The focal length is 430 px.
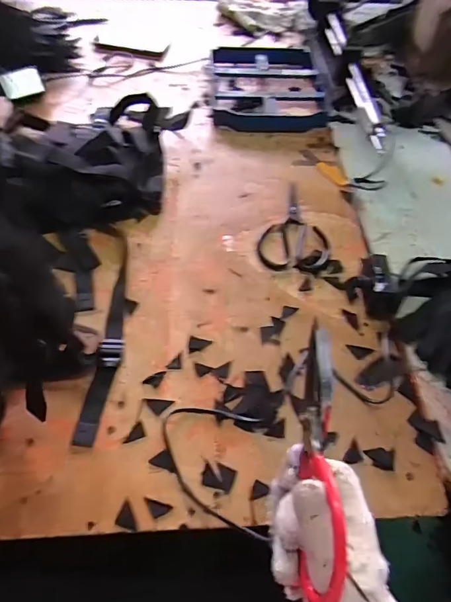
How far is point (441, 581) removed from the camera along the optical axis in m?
1.008

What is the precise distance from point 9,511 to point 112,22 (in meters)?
1.041

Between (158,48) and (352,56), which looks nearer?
(352,56)

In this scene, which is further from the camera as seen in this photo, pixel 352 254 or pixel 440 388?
pixel 352 254

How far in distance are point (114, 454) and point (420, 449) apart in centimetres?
33.3

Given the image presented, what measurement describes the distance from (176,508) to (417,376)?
31.2cm

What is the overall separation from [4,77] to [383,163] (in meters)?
0.685

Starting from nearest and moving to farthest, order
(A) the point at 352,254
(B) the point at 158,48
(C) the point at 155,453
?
(C) the point at 155,453 → (A) the point at 352,254 → (B) the point at 158,48

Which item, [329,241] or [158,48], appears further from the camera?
[158,48]

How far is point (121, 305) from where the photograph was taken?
0.566 m

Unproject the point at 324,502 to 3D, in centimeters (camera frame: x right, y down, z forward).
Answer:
(6.7, 13.7, 29.5)

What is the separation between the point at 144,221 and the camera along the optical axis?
65.4 centimetres

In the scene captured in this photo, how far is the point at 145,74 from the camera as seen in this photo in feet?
2.944

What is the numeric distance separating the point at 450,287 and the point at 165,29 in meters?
0.865

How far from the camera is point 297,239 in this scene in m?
0.636

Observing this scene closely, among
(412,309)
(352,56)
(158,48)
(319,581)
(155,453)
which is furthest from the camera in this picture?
(158,48)

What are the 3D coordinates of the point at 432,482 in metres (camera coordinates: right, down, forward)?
(0.218, 0.191, 0.456)

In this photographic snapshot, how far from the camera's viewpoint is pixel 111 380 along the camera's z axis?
0.509 m

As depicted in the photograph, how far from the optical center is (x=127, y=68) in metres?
0.893

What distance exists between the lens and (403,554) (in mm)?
1054

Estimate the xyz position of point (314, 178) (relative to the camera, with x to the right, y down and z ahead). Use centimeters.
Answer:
(14.7, -20.2, 71.4)

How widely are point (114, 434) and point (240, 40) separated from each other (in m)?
0.874

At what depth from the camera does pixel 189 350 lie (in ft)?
1.757
